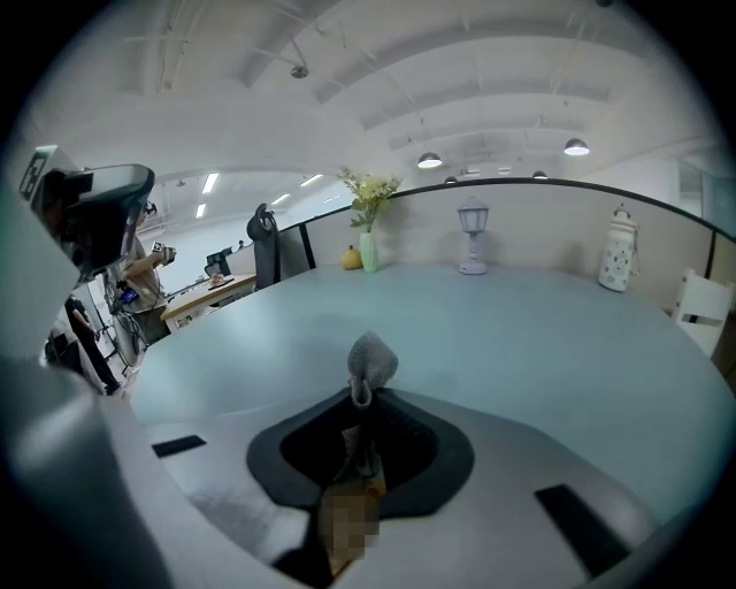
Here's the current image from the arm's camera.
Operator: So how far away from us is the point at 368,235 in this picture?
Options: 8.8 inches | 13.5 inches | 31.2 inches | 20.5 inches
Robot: 20.5 inches
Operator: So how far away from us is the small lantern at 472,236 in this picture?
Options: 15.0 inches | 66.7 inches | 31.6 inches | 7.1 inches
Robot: 15.0 inches
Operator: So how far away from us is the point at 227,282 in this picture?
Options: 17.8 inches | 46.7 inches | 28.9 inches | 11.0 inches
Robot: 46.7 inches
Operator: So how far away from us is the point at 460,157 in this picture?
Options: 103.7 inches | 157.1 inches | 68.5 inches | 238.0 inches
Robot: 157.1 inches
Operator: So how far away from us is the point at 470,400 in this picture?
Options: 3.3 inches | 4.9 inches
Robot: 4.9 inches
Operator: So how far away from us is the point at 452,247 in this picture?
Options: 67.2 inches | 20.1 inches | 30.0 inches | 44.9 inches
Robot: 20.1 inches
